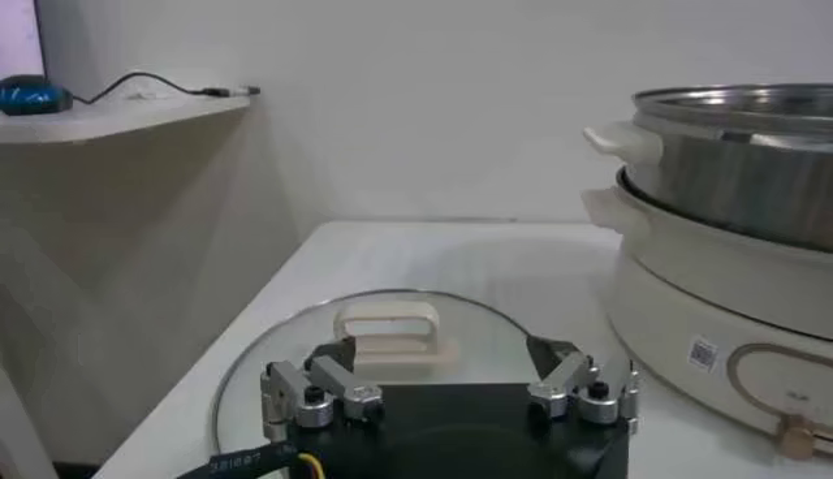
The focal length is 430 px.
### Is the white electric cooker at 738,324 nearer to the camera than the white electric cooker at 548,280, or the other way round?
white electric cooker at 738,324

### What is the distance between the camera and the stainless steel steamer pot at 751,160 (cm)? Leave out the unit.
25.7

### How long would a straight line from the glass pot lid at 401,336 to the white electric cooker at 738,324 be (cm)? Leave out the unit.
24.7

